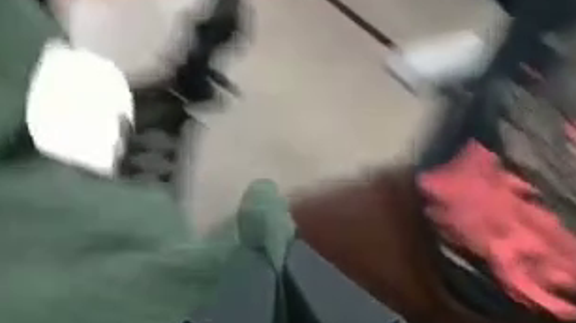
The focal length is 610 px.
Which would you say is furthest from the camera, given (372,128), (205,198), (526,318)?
(372,128)

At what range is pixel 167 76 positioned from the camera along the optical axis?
0.852 meters

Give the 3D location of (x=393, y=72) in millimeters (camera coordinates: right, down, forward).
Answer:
(422, -366, 2558)

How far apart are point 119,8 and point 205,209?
94.6cm

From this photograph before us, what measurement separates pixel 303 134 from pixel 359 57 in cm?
64.6

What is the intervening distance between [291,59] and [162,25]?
0.537m

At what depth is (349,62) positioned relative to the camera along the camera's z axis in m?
2.565

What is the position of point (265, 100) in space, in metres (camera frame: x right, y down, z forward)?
(-0.087, -0.219, 2.199)

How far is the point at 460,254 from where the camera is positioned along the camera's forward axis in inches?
35.16

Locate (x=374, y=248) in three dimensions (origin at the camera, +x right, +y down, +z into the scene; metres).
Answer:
(0.133, 0.138, 0.979)

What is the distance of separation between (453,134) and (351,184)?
231 mm

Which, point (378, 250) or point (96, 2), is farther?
point (96, 2)

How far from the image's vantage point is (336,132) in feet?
7.172

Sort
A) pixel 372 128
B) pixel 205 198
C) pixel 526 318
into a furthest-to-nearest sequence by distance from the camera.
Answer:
pixel 372 128, pixel 205 198, pixel 526 318

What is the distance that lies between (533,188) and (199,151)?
124.4 centimetres

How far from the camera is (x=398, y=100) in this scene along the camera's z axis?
2.446m

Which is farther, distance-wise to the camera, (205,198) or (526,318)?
(205,198)

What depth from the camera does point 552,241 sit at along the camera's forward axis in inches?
32.04

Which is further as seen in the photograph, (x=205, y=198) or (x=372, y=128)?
(x=372, y=128)

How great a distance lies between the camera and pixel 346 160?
208.3 centimetres

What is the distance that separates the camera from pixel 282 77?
2.343 metres

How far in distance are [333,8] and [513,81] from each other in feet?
7.071

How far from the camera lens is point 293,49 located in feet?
8.218
